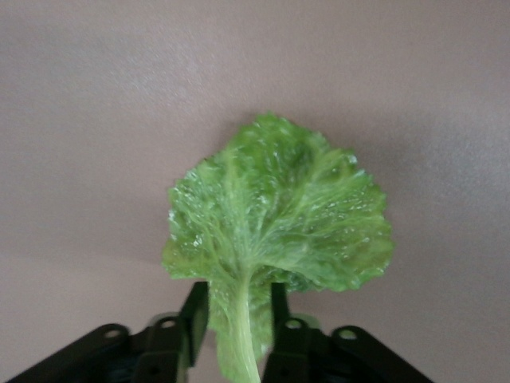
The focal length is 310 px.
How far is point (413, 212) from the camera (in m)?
0.18
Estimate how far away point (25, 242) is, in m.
0.20
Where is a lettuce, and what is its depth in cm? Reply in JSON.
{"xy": [278, 215], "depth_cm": 17.4}
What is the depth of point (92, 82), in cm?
17.5
